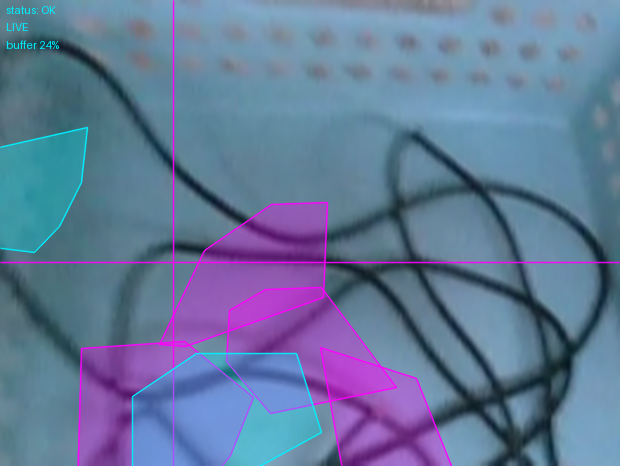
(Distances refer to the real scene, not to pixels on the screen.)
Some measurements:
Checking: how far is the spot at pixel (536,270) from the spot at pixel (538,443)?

2.4 inches

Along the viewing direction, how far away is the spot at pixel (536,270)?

12.5 inches

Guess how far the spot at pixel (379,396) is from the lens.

11.3 inches

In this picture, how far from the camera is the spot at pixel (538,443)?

11.3 inches

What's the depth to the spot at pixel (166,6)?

11.6 inches

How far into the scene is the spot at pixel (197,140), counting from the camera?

12.8 inches

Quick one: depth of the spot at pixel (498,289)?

12.1 inches

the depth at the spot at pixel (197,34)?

12.0 inches

